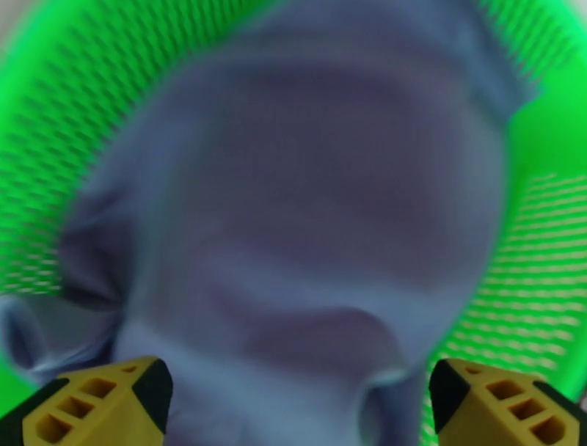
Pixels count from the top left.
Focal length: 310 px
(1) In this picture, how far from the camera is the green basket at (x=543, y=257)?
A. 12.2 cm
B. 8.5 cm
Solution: A
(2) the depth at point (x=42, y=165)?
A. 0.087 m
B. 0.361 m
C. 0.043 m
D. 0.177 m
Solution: A
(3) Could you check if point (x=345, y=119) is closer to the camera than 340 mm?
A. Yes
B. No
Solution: A
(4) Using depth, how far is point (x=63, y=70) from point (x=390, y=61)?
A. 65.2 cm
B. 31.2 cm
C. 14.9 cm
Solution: C
